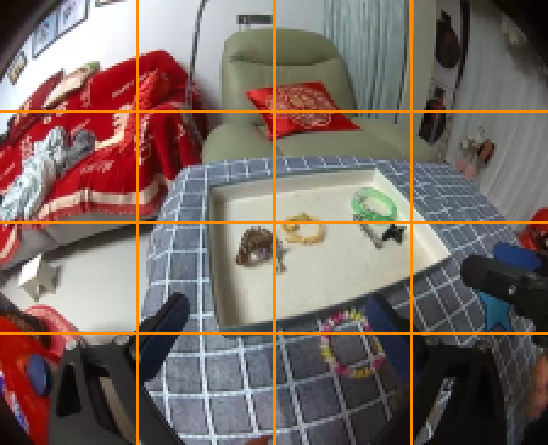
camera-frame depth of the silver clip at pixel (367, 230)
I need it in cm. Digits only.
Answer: 26.0
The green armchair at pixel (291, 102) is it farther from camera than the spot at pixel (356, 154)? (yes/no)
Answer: Yes
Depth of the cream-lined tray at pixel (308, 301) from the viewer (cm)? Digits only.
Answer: 20.3
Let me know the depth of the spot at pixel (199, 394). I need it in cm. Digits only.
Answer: 13.9
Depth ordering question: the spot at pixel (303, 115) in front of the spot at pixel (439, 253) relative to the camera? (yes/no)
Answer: No
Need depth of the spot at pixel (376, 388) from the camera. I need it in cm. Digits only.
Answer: 13.8
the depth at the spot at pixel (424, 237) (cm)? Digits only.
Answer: 25.2
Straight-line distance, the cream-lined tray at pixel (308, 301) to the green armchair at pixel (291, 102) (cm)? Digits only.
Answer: 86.3
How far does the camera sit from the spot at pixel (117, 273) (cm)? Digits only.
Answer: 84.0
